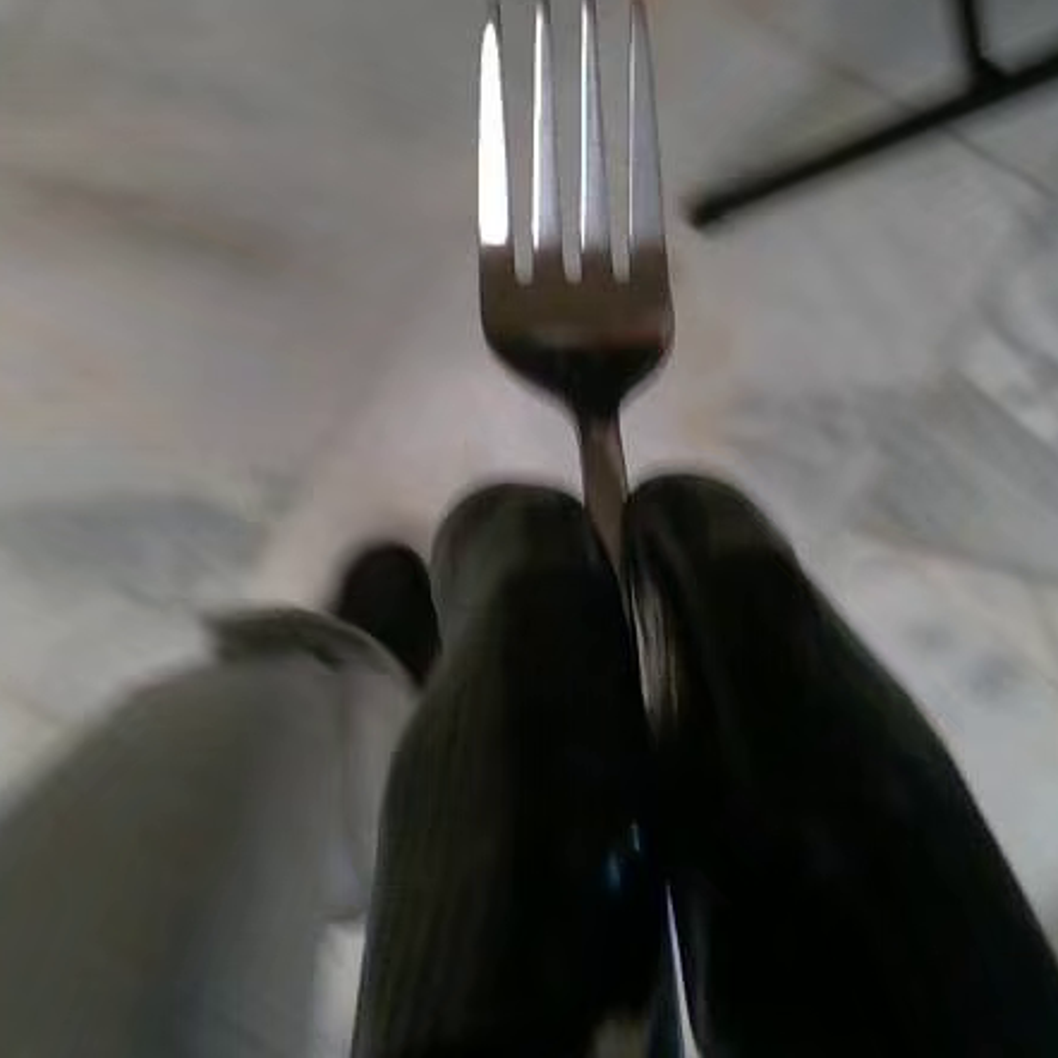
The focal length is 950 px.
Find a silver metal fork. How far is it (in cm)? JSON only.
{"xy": [587, 329], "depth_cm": 11.2}
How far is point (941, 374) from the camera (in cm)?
65.5
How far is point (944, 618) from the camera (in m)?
0.662
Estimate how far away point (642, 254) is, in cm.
11.8
